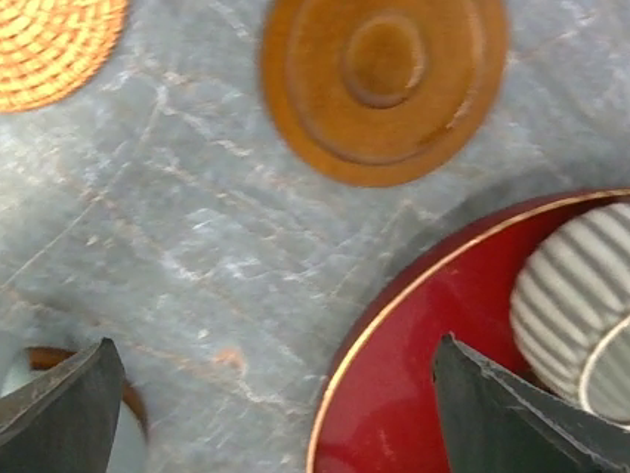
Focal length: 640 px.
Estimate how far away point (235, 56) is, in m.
0.267
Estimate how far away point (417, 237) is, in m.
0.324
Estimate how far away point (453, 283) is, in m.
0.335
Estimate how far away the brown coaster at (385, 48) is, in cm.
28.2
